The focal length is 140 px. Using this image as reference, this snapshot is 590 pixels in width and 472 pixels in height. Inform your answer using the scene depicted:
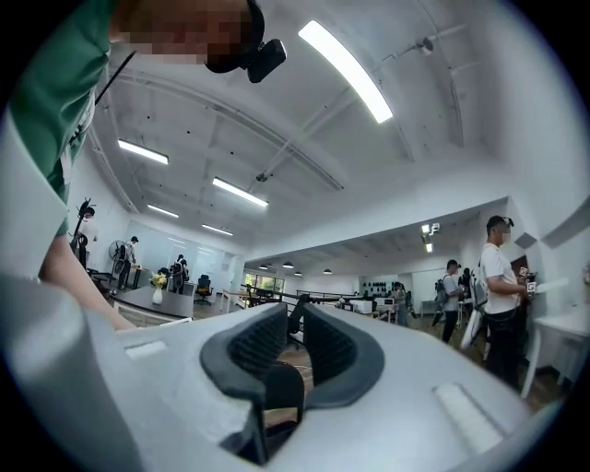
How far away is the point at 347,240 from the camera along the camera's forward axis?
2627 mm

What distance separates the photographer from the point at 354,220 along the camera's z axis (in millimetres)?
2585

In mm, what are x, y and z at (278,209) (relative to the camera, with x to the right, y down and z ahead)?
(-594, -897, 4687)

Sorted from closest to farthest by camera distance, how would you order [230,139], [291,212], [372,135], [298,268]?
[372,135], [230,139], [291,212], [298,268]

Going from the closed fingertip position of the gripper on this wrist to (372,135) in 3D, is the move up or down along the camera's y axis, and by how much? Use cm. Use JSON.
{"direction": "up", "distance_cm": 169.5}

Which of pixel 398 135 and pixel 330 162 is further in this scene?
pixel 330 162

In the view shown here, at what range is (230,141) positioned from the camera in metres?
2.38

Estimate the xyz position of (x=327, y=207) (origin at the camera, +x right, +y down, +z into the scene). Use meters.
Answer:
(0.759, -0.673, 3.253)

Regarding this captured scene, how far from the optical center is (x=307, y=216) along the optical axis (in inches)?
147.53

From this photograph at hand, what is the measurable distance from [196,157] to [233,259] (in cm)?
430.6

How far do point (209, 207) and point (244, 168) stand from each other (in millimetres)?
3167

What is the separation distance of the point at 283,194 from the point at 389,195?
2.70 metres

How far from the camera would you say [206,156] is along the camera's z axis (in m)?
2.75

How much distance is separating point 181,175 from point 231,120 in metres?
2.99

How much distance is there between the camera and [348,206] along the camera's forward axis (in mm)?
2786

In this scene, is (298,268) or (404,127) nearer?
(404,127)

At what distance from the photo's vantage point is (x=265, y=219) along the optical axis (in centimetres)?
551.3

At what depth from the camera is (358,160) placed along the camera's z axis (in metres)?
2.37

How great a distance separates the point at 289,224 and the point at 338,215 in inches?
69.61

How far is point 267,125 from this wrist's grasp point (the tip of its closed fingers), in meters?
2.63

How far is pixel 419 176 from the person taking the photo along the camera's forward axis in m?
1.73

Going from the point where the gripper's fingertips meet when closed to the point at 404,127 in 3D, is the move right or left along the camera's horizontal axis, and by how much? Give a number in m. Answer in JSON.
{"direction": "right", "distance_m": 1.612}

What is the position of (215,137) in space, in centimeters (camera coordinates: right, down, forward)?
(-167.1, -202.8, 227.5)

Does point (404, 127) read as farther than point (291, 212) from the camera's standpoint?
No

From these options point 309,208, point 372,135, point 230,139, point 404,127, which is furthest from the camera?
point 309,208

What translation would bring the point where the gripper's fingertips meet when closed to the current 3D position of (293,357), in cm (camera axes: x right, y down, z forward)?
(-3.6, 200.0, 179.6)

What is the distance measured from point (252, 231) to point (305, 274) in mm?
3268
